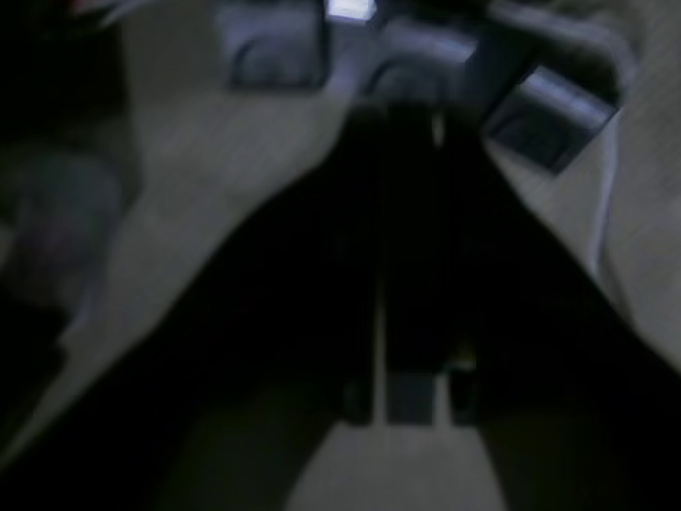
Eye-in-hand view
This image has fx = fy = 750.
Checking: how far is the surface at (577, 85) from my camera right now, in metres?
0.653 metres

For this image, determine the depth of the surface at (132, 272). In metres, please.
0.878 metres

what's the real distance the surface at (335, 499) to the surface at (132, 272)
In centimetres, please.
37.2 centimetres

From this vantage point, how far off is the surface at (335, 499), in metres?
0.959 metres

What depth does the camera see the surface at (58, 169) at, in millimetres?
775 millimetres

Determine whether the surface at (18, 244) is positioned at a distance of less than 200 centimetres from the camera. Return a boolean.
True

